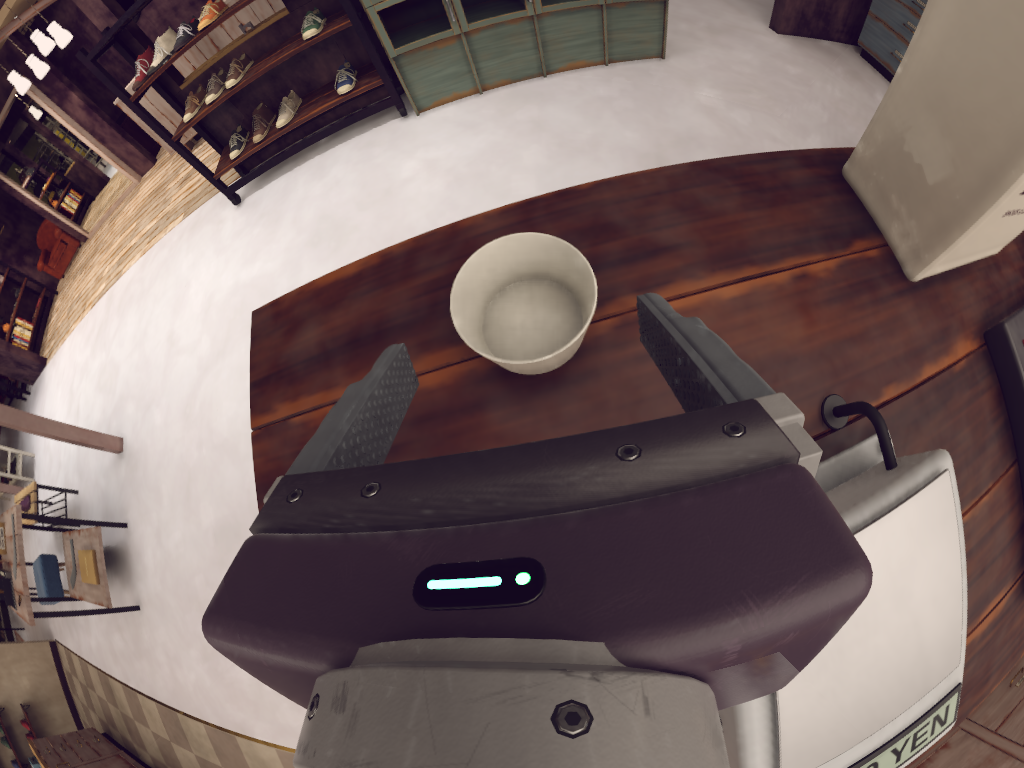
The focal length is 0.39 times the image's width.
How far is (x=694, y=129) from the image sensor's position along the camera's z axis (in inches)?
54.67

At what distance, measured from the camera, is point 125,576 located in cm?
136.8

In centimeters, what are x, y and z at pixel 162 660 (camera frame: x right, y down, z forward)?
(-195.0, 154.3, 119.0)

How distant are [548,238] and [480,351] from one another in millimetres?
92

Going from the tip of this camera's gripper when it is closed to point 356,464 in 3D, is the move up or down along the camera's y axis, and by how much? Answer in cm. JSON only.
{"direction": "down", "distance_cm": 4.7}

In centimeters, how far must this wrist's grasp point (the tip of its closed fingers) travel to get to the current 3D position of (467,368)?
11.8

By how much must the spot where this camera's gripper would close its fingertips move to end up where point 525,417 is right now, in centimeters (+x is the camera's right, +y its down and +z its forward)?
(0.5, 4.4, 9.3)

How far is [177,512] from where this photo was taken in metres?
1.379

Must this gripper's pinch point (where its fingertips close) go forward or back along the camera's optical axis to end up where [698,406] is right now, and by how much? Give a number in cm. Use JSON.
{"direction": "back", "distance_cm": 7.2}

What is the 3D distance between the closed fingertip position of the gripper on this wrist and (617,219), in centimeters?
19.0

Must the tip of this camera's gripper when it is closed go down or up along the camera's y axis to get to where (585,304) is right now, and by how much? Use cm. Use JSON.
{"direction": "up", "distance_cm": 3.6}

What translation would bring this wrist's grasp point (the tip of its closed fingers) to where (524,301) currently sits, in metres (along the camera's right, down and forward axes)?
(0.005, -0.043, 0.115)

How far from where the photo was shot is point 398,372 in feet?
0.563

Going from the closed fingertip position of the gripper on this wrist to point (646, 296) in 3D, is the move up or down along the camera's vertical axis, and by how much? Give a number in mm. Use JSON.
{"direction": "up", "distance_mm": 19}

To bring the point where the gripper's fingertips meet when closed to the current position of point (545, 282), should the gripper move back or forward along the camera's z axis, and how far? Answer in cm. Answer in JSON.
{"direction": "forward", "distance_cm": 11.6}

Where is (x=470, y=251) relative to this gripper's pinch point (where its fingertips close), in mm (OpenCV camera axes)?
(-40, -93, 139)

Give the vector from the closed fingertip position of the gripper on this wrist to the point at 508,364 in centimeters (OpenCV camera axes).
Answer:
(-0.7, 0.8, 5.9)

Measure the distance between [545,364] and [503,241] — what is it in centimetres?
9.2

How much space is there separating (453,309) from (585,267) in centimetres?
9.1

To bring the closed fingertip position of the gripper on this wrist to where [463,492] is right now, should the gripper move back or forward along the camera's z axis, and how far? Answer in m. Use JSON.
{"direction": "back", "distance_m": 0.116}
